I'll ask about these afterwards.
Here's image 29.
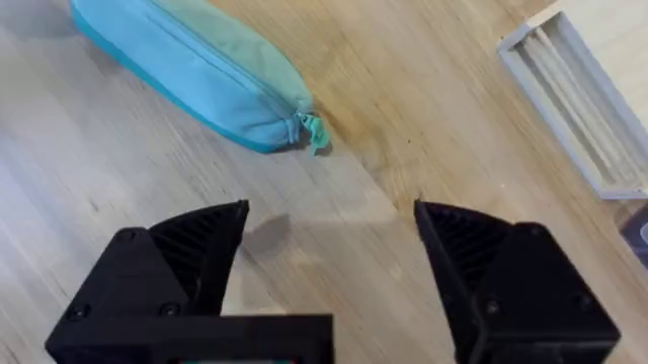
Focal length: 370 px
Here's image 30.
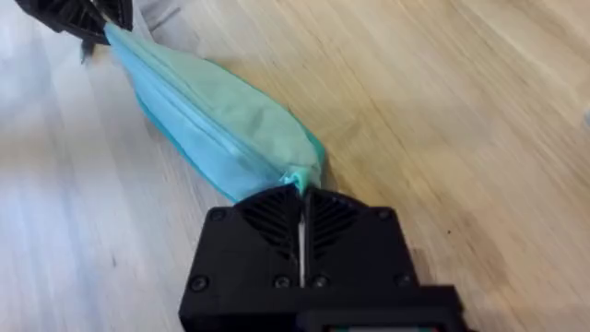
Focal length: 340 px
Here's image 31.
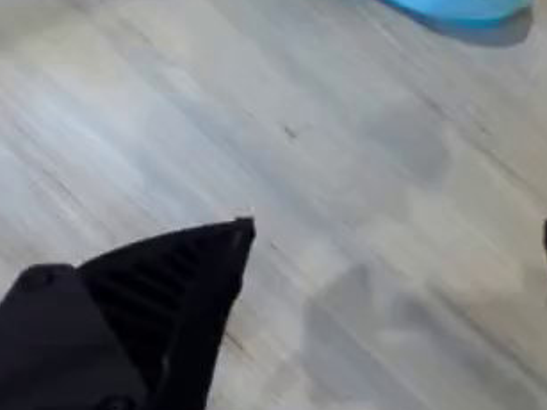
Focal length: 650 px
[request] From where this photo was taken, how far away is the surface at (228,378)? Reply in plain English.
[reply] In camera coordinates, the surface at (228,378) has a depth of 43.9 centimetres.
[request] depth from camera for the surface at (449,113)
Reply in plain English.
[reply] The surface at (449,113) is at a depth of 42.2 centimetres.
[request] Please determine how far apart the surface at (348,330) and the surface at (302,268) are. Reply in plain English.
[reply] distance from the surface at (348,330) to the surface at (302,268) is roughly 5.1 centimetres
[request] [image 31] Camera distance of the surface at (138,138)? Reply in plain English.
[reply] The surface at (138,138) has a depth from the camera of 46.2 centimetres.
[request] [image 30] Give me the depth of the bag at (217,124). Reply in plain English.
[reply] The bag at (217,124) has a depth from the camera of 22.1 centimetres.
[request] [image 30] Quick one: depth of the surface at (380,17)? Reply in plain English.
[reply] The surface at (380,17) lies at roughly 32.1 centimetres from the camera.
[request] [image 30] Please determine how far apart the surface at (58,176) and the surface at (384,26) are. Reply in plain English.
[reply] Between the surface at (58,176) and the surface at (384,26), the distance is 36.9 centimetres.
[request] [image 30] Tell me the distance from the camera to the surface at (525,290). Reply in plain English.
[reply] Measured from the camera, the surface at (525,290) is 22.4 centimetres away.
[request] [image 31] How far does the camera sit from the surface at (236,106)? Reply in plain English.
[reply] Relative to the camera, the surface at (236,106) sits at a depth of 45.0 centimetres.
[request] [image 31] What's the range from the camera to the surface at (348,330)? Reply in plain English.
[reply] From where the picture was taken, the surface at (348,330) is about 42.5 centimetres away.
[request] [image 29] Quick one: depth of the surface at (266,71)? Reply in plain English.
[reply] The range from the camera to the surface at (266,71) is 26.8 centimetres.
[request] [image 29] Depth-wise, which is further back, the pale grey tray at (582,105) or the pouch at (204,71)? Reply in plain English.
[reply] Of the pale grey tray at (582,105) and the pouch at (204,71), the one with the larger depth is the pale grey tray.
